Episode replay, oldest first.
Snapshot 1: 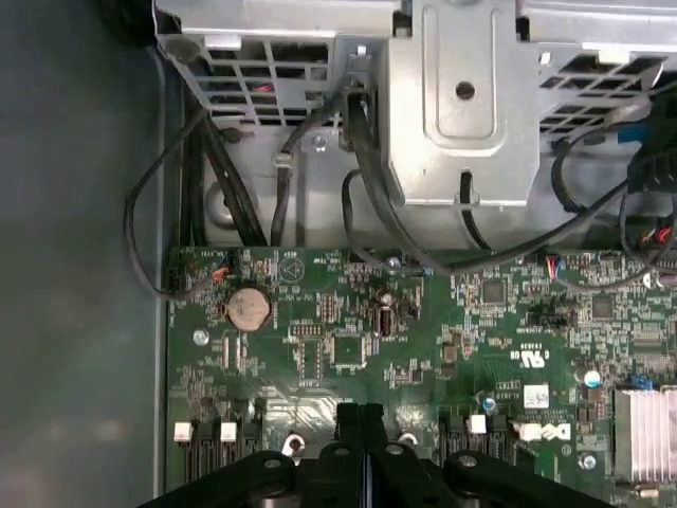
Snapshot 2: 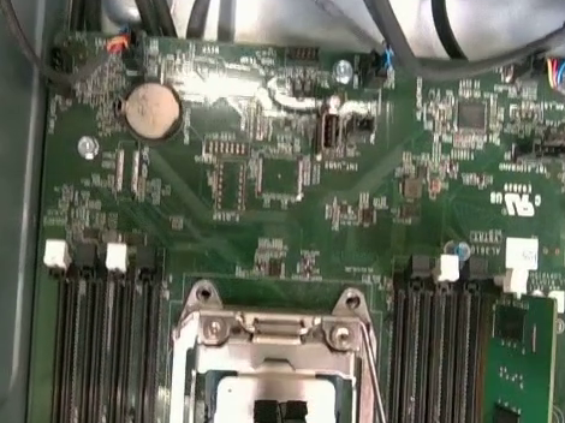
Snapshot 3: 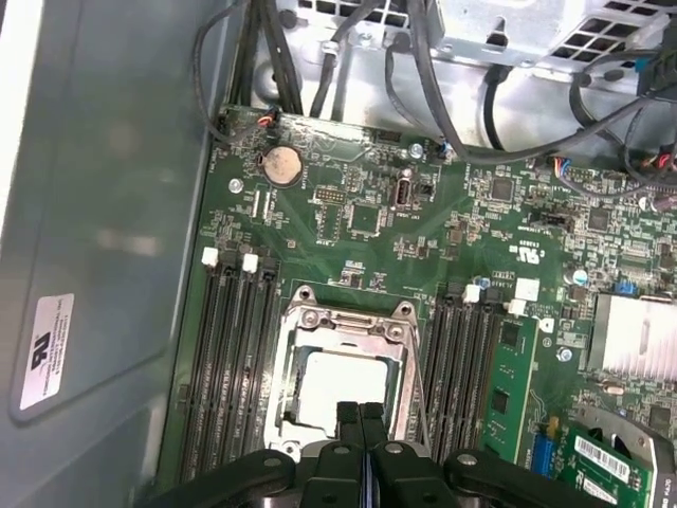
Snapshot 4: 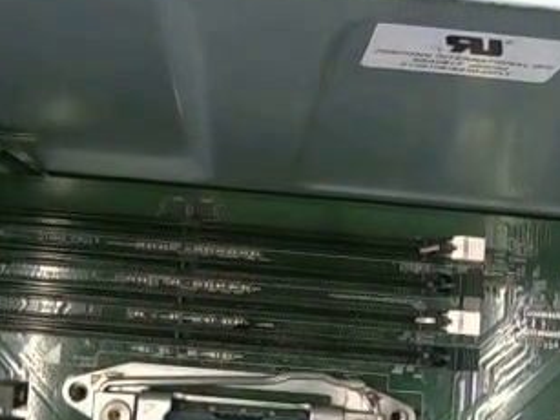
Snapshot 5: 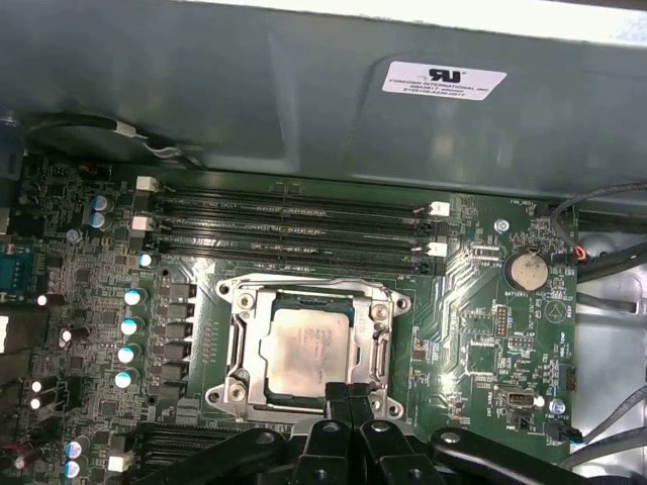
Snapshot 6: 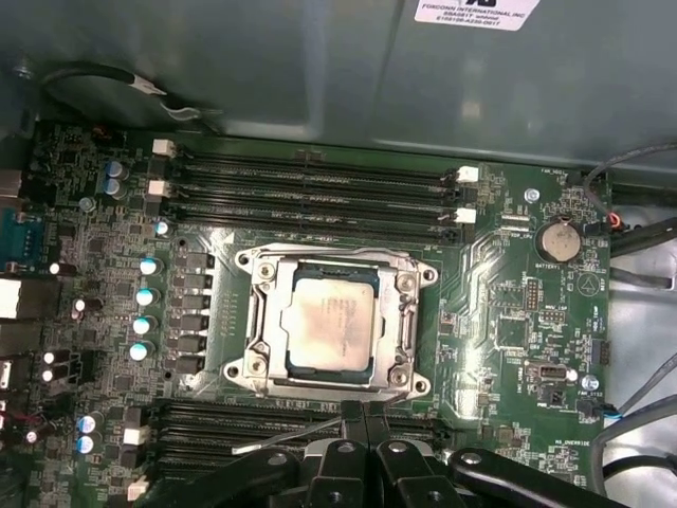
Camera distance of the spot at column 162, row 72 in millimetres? 165 mm
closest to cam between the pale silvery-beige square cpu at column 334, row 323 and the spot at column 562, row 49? The spot at column 562, row 49
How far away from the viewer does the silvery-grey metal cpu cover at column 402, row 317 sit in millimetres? 206 mm
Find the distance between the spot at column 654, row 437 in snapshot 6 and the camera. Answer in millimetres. 223 mm
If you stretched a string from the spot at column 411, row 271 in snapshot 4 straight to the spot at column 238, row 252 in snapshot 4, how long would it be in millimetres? 51 mm
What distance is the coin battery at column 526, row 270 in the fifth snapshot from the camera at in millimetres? 211 mm
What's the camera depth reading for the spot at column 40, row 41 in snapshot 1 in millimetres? 112 mm
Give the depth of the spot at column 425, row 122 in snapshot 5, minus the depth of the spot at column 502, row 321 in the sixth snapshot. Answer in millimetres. -77 mm
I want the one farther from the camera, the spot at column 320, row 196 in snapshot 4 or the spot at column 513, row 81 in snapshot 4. The spot at column 320, row 196 in snapshot 4
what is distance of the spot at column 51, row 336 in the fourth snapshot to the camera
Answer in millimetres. 206 mm
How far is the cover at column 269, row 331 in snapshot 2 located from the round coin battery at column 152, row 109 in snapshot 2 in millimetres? 91 mm
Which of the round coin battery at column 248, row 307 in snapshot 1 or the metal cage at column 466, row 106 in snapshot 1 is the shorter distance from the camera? The metal cage
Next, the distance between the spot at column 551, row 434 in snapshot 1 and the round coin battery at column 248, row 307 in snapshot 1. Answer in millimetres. 165 mm
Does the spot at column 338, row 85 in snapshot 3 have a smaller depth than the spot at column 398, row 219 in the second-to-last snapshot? No
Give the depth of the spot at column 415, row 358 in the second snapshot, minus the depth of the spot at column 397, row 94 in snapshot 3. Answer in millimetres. -67 mm
